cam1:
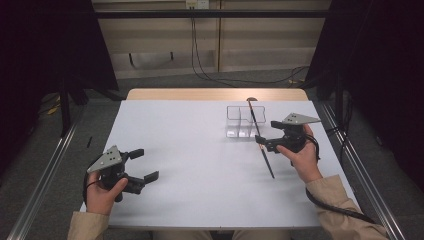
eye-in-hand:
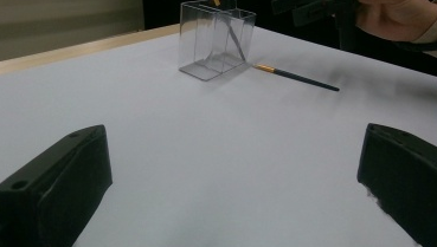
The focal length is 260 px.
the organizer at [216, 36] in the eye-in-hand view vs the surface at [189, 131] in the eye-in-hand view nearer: surface at [189, 131] in the eye-in-hand view
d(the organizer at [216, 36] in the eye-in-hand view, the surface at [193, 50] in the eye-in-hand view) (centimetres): 4
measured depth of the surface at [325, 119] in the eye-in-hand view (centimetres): 34
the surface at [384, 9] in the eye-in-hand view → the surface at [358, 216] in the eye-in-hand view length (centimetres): 31
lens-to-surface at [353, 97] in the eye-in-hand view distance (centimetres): 41
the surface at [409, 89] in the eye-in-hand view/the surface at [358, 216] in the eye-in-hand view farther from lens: surface at [409, 89] in the eye-in-hand view
